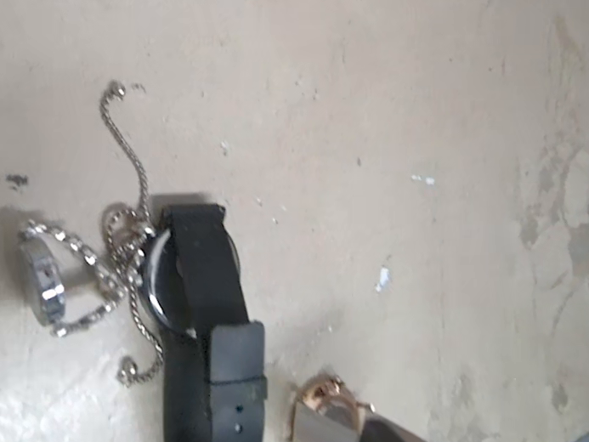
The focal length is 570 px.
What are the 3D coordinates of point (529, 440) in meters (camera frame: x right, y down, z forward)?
(0.105, 0.095, 0.338)

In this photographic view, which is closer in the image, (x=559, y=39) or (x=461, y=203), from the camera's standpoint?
(x=461, y=203)

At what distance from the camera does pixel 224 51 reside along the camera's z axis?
21.9 centimetres

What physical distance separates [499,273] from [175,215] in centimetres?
18.6

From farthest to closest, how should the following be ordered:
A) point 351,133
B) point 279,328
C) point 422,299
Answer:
point 422,299 → point 351,133 → point 279,328

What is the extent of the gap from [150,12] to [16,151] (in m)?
0.070

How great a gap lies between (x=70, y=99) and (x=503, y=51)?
236 millimetres

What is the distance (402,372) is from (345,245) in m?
0.060

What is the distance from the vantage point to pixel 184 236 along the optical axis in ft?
0.654

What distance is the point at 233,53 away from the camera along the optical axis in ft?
0.729

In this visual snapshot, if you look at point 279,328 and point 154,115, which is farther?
point 279,328

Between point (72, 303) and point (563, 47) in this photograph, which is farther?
point (563, 47)

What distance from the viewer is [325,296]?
0.837ft

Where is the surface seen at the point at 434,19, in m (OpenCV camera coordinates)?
(0.064, -0.093, 0.294)

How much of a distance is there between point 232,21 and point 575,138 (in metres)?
0.226

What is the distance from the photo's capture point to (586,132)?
372 millimetres

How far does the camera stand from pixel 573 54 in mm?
365

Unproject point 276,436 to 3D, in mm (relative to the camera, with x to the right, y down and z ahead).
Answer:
(-11, 76, 242)

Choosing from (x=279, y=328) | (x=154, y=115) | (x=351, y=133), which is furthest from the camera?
(x=351, y=133)

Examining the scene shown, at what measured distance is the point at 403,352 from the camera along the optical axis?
0.930ft

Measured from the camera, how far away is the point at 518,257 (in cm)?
33.4

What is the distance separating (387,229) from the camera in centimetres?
27.7

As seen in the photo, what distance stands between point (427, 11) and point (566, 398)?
0.199m
